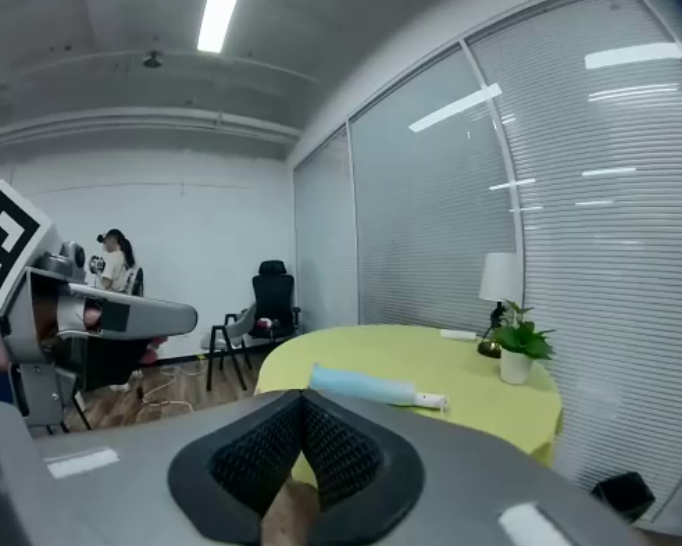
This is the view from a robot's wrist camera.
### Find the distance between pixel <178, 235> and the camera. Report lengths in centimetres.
It's about 197.2cm away.

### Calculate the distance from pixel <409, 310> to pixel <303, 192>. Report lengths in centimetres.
Straight line: 180.3cm.

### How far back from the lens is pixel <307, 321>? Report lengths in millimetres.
It's roughly 2401mm from the lens.

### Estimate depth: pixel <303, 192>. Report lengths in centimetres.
The depth is 237.6cm.

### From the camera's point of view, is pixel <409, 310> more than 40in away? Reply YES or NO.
YES.

